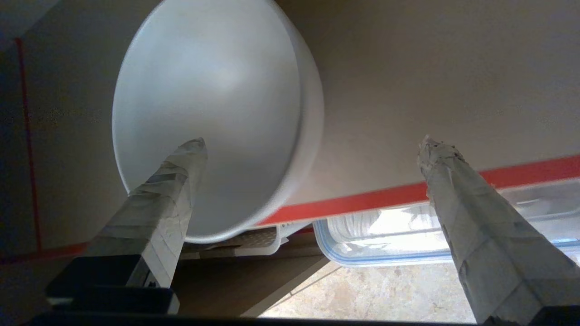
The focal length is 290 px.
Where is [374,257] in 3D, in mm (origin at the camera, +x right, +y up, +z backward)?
(95, -107, -334)

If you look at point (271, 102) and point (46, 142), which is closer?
point (271, 102)

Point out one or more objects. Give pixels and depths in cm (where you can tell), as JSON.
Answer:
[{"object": "dish", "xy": [213, 108], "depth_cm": 17.2}, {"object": "clear plastic bin", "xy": [408, 249]}]

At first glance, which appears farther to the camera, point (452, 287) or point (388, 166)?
point (452, 287)

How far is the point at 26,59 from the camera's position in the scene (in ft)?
1.145

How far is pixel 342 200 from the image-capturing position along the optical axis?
0.517 feet

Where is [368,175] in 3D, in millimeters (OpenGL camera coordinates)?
(40, -6, -151)

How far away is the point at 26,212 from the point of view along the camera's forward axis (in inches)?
13.03

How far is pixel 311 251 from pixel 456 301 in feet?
0.964

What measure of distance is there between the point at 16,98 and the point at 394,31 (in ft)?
1.452

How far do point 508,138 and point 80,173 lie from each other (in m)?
0.335

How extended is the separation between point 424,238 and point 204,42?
0.951 ft

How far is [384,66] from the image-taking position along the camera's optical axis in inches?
5.92

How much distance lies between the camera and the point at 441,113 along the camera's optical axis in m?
0.136

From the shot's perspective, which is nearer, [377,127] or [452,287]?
[377,127]

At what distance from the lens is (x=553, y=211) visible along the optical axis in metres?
0.266

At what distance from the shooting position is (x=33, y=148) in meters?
0.327

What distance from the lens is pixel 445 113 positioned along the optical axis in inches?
5.31
